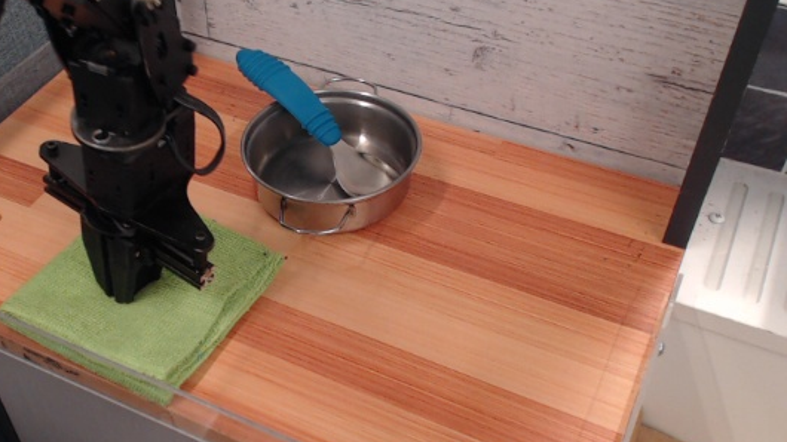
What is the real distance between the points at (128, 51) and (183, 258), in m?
0.102
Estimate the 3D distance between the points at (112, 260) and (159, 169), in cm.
6.7
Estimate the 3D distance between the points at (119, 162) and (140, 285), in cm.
7.6
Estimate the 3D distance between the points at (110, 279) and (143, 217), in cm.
6.3
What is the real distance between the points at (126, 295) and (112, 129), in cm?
10.5
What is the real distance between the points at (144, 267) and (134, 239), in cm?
1.6
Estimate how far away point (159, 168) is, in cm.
40.6
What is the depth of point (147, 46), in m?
0.339
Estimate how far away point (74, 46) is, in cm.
37.1
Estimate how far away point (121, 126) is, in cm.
37.4
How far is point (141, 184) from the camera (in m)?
0.400
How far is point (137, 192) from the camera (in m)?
0.400
